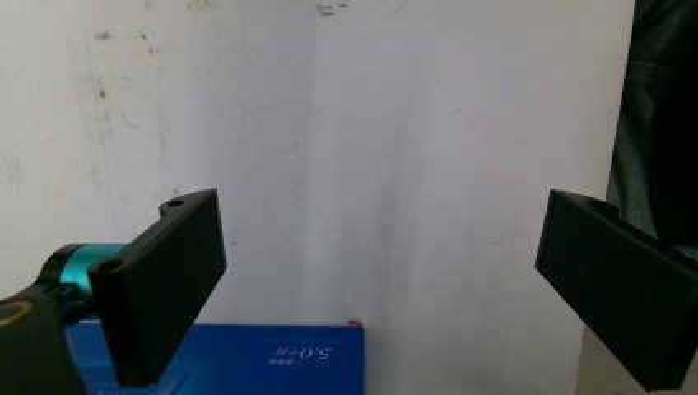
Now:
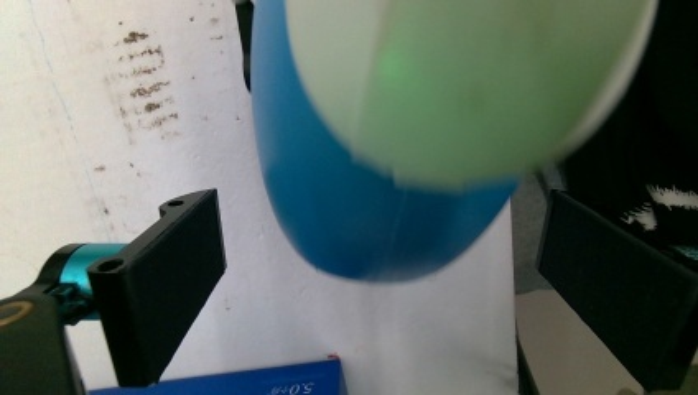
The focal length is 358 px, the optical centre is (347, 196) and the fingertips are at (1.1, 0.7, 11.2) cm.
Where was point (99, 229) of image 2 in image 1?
[90, 116]
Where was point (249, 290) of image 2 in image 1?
[265, 222]
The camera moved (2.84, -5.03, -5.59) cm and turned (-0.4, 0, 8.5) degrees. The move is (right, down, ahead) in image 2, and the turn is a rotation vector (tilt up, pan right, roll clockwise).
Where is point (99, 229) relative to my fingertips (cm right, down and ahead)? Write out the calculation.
Match in image 1: (90, 116)
Lens distortion: small
Corrected for the turn = (90, 116) rotated by (0.4, 0, -8.5) degrees = (80, 152)
Shift in y = 152 - 229 = -77 px
Pixels from centre = 152 - 196 = -44 px
Depth = (focal length * move down - pixels from centre * move ahead) / shift = (358 * (-5.03) - (-44) * (-5.59)) / (-77) = (-1800.74 - 245.96) / (-77) = -2046.7 / (-77) = 26.6 cm
Right of the camera ~ -18.6 cm
Down from the camera ~ 2.5 cm
Offset = (right, down, depth) - fingertips = (-18.6, 2.5, 26.6) - (1.1, 0.7, 11.2) = (-19.7, 1.8, 15.4) cm
If I closed now, would that point be between the fingertips? no
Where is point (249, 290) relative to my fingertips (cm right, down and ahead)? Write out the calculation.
Match in image 1: (265, 222)
Lens distortion: small
Corrected for the turn = (265, 222) rotated by (0.4, 0, -8.5) degrees = (270, 231)
Shift in y = 231 - 290 = -59 px
Pixels from centre = 231 - 196 = 35 px
Depth = (focal length * move down - pixels from centre * move ahead) / shift = (358 * (-5.03) - 35 * (-5.59)) / (-59) = (-1800.74 - (-195.65)) / (-59) = -1605.09 / (-59) = 27.2 cm
Right of the camera = (x - centre x) * depth / focal length = (249 - 347) * 27.2 / 358 = -7.4 cm
Down from the camera = (y - centre y) * depth / focal length = (290 - 196) * 27.2 / 358 = 7.1 cm
Offset = (right, down, depth) - fingertips = (-7.4, 7.1, 27.2) - (1.1, 0.7, 11.2) = (-8.5, 6.4, 16.0) cm
If I closed now, would that point be between the fingertips? no
